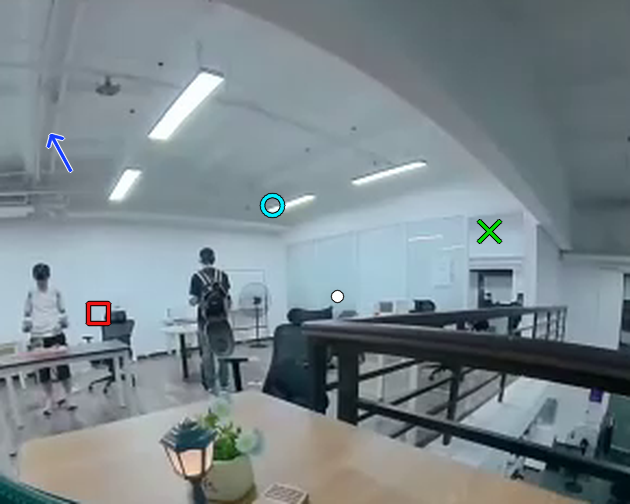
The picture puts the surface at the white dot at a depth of 578 cm.
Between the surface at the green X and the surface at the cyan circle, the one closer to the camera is the surface at the green X.
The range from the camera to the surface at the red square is 467 cm.
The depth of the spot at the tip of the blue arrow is 347 cm.
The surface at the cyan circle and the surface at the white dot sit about 224 cm from each other.
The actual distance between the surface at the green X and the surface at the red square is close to 641 cm.
